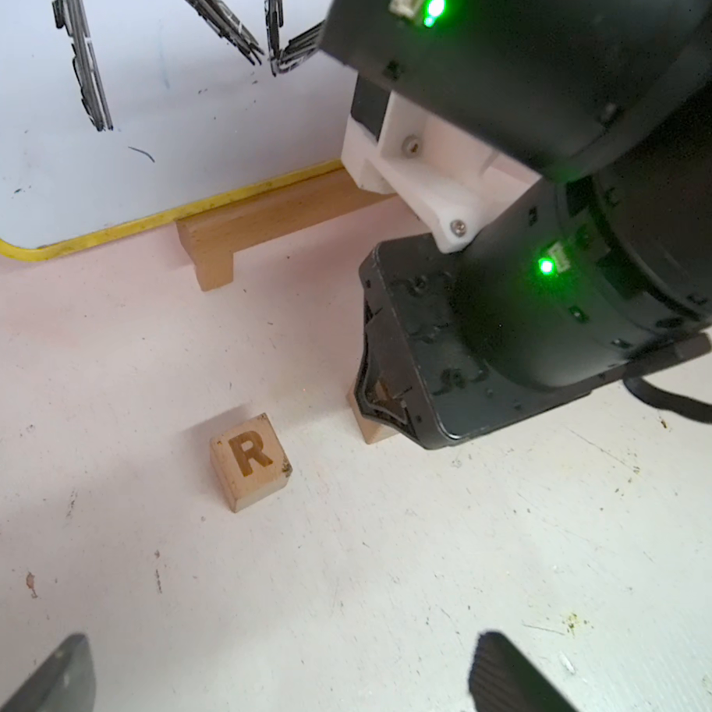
Looking at the picture, what's the actual width of the small light-wood cube at (246,452), in m? Number only. Answer: 0.031
Tell me the distance between the camera and the wooden stand at (319,199). I need it in m. Number only. Answer: 0.274
